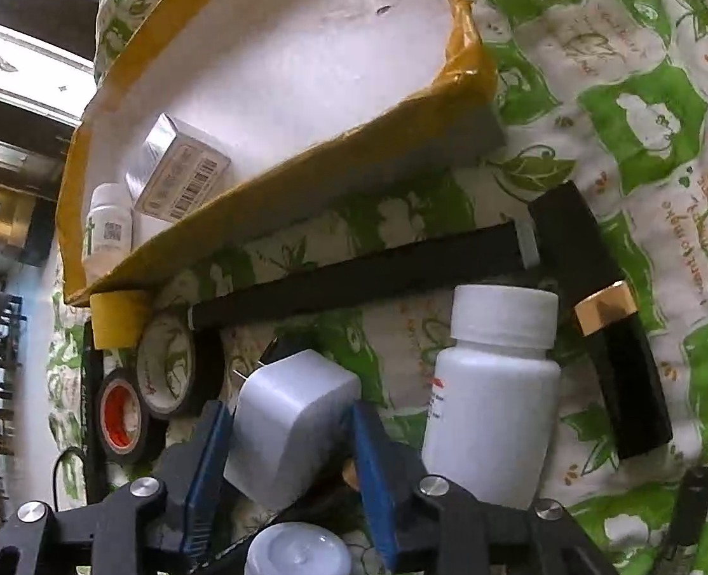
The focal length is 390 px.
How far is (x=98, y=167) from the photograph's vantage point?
266 mm

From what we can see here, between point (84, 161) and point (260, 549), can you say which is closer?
point (260, 549)

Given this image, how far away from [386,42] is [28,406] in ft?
9.765

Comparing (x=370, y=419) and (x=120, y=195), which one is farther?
(x=120, y=195)

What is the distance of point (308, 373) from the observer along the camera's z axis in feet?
0.383

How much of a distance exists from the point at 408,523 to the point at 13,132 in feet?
7.684

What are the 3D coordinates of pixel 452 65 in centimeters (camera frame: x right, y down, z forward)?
(2.6, -5.4, 8.3)

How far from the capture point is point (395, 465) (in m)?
0.085

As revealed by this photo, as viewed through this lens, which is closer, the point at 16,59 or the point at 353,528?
the point at 353,528

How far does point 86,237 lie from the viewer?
8.36 inches

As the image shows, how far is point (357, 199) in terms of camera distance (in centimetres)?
13.6

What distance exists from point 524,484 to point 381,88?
142 mm

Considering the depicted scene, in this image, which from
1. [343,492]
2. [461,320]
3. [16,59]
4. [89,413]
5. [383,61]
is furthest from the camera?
[16,59]

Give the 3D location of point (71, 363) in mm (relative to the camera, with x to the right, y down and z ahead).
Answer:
(-217, 58, 240)

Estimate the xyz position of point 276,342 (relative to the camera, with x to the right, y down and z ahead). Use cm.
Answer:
(-2.9, 2.1, 14.5)

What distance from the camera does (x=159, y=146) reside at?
0.165 metres

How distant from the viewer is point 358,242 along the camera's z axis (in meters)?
0.136

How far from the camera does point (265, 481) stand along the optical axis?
10.6 centimetres

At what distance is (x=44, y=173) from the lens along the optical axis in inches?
70.89

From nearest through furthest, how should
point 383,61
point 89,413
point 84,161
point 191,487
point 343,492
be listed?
point 191,487 → point 343,492 → point 383,61 → point 89,413 → point 84,161

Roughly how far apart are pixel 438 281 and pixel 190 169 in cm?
13.3

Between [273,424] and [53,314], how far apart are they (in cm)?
31.5

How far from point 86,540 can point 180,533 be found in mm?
21
